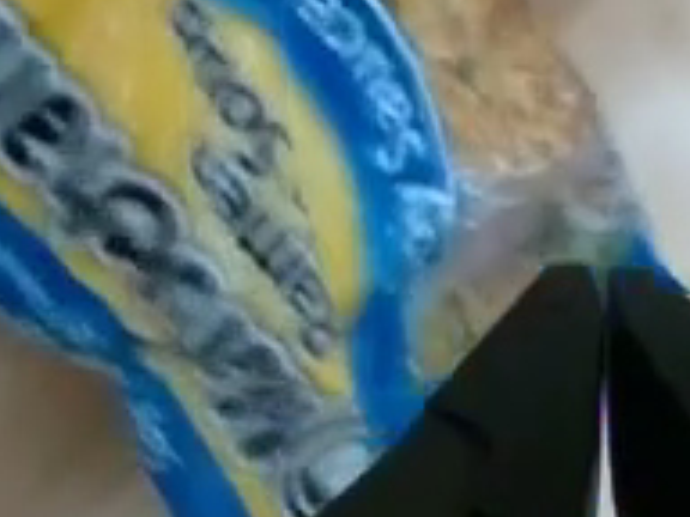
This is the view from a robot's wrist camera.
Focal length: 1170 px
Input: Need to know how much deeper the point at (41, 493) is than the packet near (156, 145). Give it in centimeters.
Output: 4.0cm
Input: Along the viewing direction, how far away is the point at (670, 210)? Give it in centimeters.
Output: 32.8cm
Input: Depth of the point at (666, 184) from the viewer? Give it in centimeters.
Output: 32.5cm
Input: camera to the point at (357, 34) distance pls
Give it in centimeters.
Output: 17.8cm
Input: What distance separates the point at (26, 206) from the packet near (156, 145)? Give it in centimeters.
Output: 1.8cm
